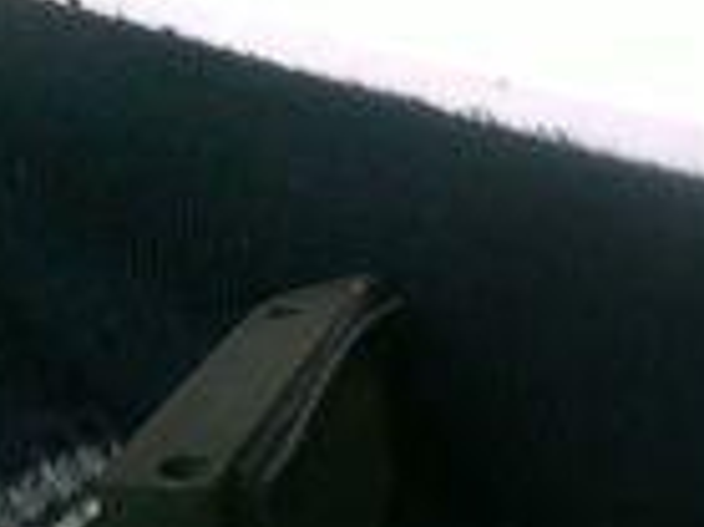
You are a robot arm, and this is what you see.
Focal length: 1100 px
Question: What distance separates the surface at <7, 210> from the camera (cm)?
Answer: 14.1 centimetres.

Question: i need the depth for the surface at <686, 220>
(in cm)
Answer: 9.9 centimetres.

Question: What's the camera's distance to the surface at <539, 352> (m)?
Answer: 0.097 metres.

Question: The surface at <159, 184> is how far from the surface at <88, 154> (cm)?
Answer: 1.2 centimetres.

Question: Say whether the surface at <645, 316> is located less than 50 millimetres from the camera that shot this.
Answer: No.

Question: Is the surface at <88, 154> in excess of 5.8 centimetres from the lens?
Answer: Yes.

